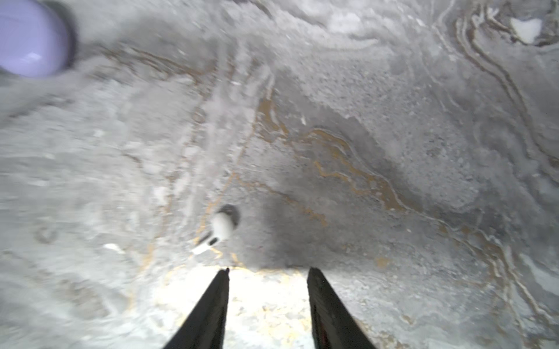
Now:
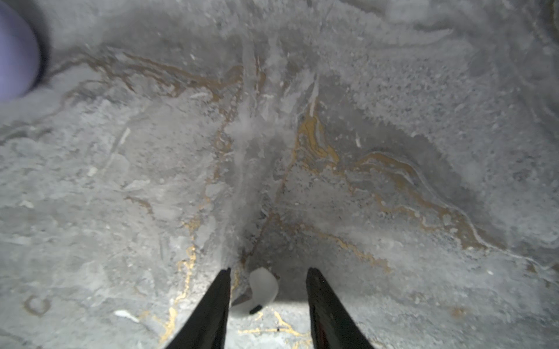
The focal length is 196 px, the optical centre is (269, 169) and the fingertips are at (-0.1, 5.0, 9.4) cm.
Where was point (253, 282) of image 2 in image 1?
[215, 226]
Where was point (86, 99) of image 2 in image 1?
[100, 79]
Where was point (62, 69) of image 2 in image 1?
[85, 57]
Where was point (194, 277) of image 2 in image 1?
[169, 219]
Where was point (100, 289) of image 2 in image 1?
[95, 225]
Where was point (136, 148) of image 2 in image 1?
[133, 117]
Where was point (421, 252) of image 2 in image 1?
[352, 210]
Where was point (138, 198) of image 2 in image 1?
[132, 155]
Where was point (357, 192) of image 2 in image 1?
[301, 159]
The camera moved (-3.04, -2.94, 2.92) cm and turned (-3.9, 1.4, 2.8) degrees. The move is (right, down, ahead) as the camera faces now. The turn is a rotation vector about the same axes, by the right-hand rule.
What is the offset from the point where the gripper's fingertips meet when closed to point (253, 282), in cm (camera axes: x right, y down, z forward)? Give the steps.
Same point in image 1: (215, 226)
Lens distortion: small
With the camera's turn undone = (215, 226) rotated by (3.9, -1.4, -2.8) degrees = (213, 215)
Shift in y = 215 - 282 = -67 px
Pixels from centre = 215 - 169 = 46 px
Depth = (focal length · move down - pixels from centre · move ahead) / shift = (196 · (-2.94) - 46 · 2.92) / (-67) = (-576.24 - 134.32) / (-67) = -710.56 / (-67) = 10.6 cm
Right of the camera ≈ -0.9 cm
Down from the camera ≈ 5.7 cm
Offset = (right, down, depth) - fingertips = (-0.9, 5.7, 10.6) - (-0.1, 5.0, 9.4) = (-0.8, 0.7, 1.2) cm
Between the fingers? maybe
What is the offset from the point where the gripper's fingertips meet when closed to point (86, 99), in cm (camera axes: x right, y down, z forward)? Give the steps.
Same point in image 1: (100, 79)
Lens distortion: small, but non-square pixels can throw off triangulation
Estimated depth ≈ 10.9 cm
Right of the camera ≈ -10.2 cm
Down from the camera ≈ -3.7 cm
Offset = (right, down, depth) - fingertips = (-10.2, -3.7, 10.9) - (-0.1, 5.0, 9.4) = (-10.1, -8.7, 1.5) cm
Between the fingers? no
